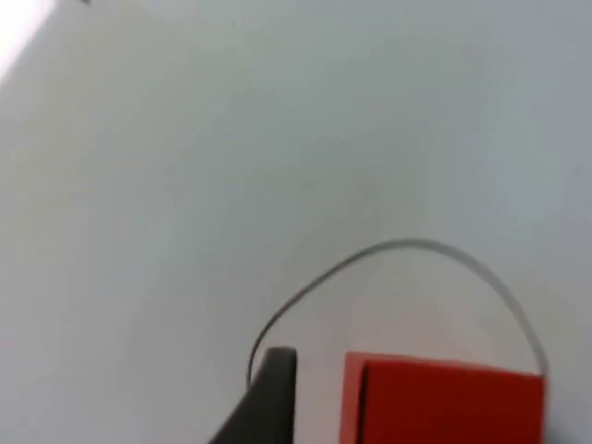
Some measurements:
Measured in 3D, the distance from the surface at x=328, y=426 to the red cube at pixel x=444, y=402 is 7 cm.
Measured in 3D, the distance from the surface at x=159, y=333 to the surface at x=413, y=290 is 9 cm.
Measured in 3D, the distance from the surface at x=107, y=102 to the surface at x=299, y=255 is 9 cm.
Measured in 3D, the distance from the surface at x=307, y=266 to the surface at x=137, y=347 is 7 cm.
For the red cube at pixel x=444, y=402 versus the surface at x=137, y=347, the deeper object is the surface at x=137, y=347.
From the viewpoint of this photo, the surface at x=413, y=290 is 20 cm away.
